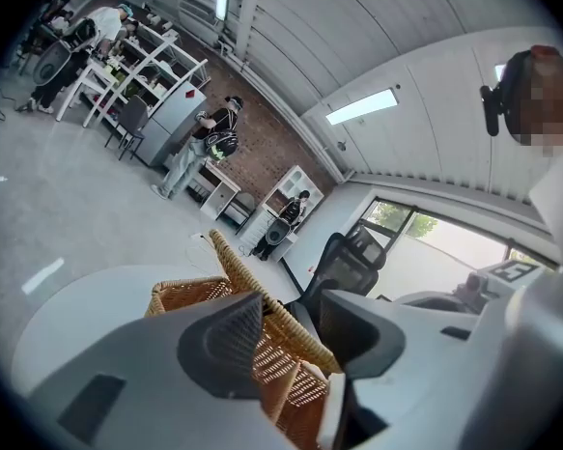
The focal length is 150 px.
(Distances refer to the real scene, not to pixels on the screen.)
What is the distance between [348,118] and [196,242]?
8.463 feet

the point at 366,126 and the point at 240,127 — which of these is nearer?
the point at 366,126

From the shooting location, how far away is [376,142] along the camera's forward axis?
2.018m

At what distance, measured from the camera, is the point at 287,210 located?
274.6 cm

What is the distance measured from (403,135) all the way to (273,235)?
268.5 centimetres

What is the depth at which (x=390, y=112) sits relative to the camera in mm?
1355

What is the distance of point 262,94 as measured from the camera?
93.06 inches

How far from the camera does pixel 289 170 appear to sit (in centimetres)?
311.7

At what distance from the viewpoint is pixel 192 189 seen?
269.8 cm

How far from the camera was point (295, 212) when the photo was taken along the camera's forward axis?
107.66 inches

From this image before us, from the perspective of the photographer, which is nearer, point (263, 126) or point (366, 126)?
point (366, 126)

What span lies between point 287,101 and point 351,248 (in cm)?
355.2

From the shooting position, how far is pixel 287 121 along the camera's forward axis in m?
2.805

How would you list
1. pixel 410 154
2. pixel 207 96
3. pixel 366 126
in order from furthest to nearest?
pixel 207 96
pixel 366 126
pixel 410 154

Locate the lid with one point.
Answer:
(238, 268)

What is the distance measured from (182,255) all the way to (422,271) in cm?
304.6

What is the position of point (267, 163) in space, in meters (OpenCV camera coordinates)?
(-0.307, -1.344, 3.051)

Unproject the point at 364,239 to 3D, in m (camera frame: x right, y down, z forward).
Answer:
(0.511, 0.095, 0.819)
